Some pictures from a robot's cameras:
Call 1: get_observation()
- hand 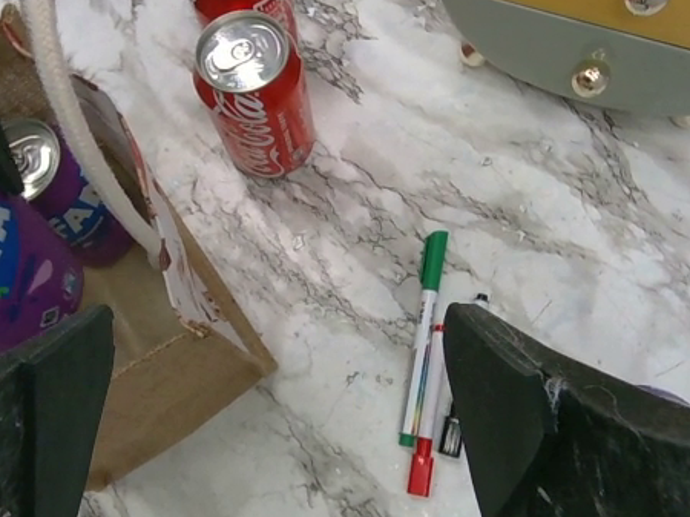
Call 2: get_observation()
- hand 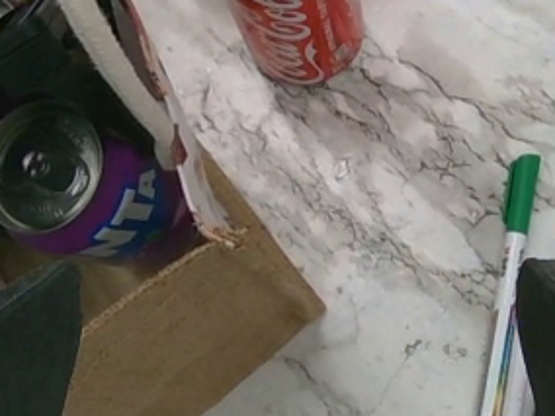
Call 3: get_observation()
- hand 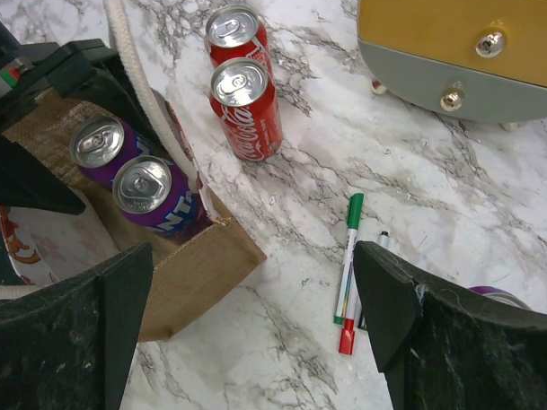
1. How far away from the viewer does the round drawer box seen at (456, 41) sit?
0.306 meters.
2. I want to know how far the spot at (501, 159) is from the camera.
0.396 meters.
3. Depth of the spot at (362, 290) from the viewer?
0.137 meters.
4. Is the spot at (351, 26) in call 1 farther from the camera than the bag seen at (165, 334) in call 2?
Yes.
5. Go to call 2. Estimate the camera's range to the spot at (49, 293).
0.134 meters.
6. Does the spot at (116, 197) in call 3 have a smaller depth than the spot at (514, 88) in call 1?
Yes.
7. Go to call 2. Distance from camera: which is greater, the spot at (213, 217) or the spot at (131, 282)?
The spot at (131, 282).
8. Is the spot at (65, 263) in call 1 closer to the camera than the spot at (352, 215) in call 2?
Yes.
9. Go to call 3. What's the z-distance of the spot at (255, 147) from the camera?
0.384 meters.
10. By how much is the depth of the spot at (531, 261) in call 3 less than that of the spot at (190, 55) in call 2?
0.083 meters.
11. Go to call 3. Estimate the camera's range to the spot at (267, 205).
0.408 meters.
